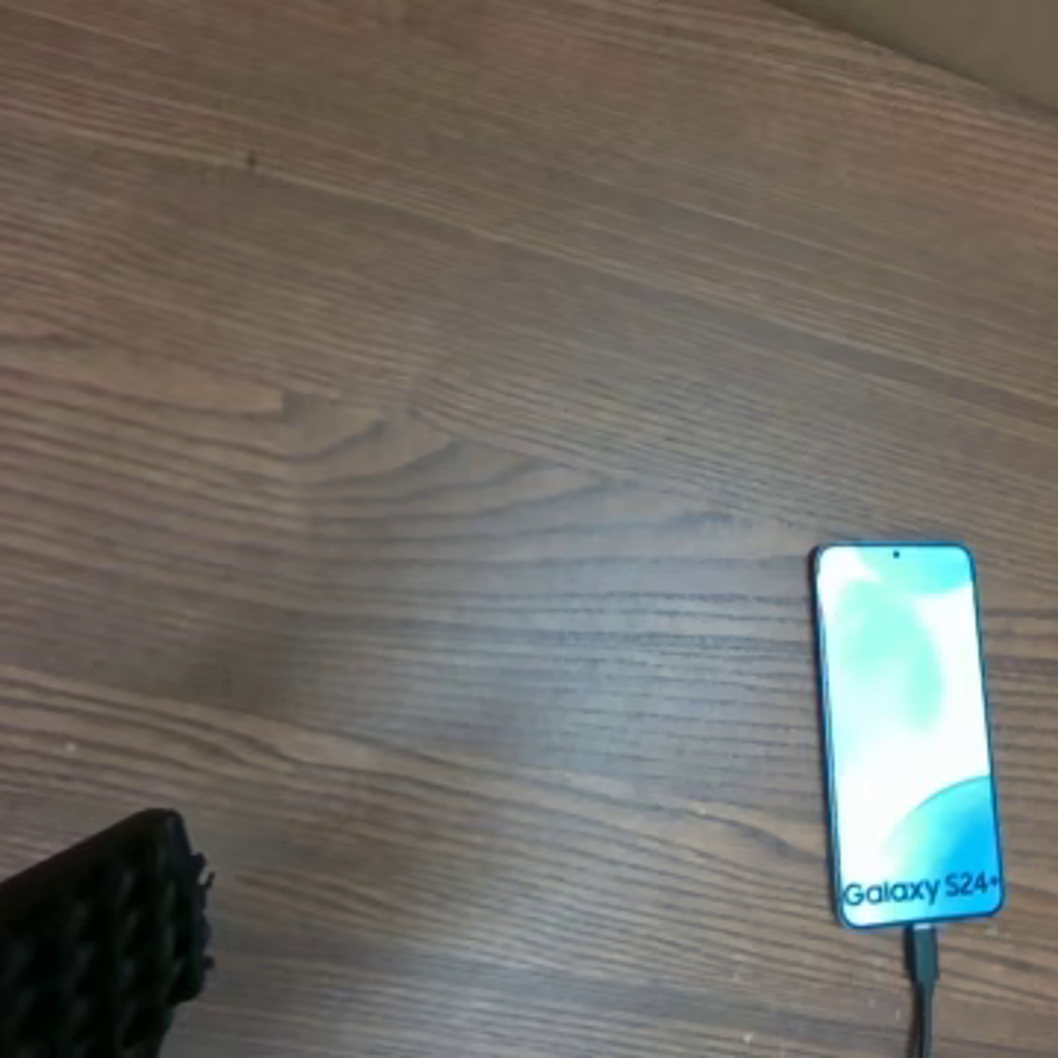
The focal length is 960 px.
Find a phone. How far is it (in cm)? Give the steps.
Location: (897, 589)
Opposite edges: (890, 545), (922, 920)
Span in the image = sqrt((922 - 890)^2 + (920 - 545)^2) = 376 px
Physical span: about 15.6 cm
Depth = focal length * physical span / span in the image = 960 * 15.6 / 376 = 39.8 cm
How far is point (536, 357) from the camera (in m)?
0.402
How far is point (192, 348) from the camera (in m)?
0.368
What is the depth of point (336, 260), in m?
0.388
